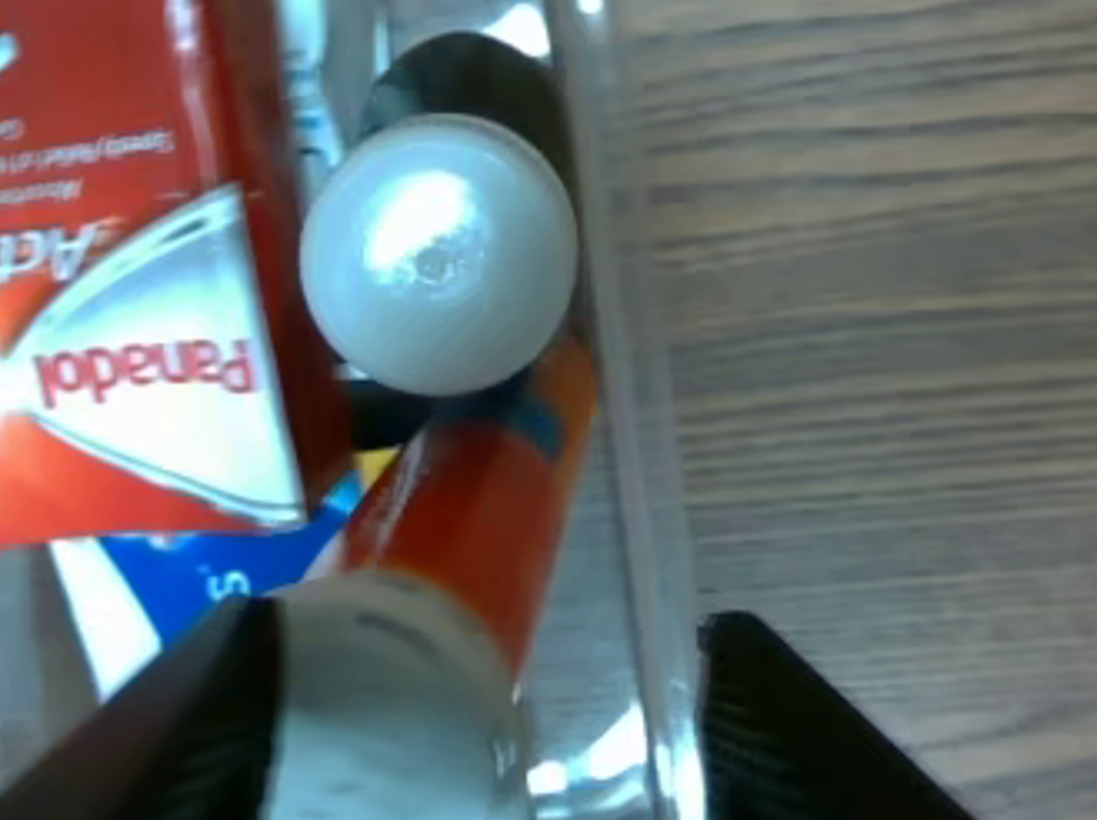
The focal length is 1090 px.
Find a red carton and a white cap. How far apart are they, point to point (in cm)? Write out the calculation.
Red carton: at (41, 121), depth ≈ 15.8 cm
White cap: at (441, 235), depth ≈ 11.2 cm
Difference across the image ≈ 6.3 cm
Depth difference = 15.8 − 11.2 = 4.6 cm
Straight-line distance = √(difference across the image² + depth difference²) = √(6.3² + 4.6²) = 7.8 cm
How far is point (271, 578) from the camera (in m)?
0.209
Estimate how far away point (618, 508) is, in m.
0.236
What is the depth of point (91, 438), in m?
0.170
